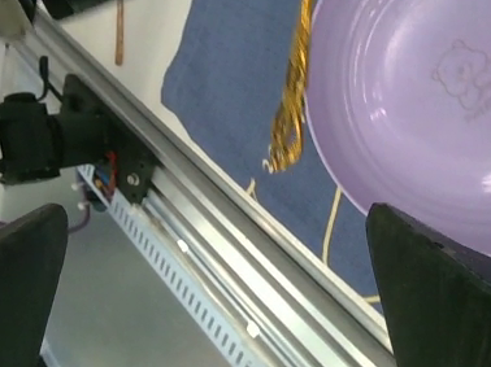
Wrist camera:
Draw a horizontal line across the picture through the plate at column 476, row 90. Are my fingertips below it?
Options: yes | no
yes
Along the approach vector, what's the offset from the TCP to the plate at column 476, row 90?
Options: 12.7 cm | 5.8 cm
12.7 cm
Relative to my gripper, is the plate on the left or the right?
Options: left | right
right
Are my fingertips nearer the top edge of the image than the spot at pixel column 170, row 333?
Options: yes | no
yes
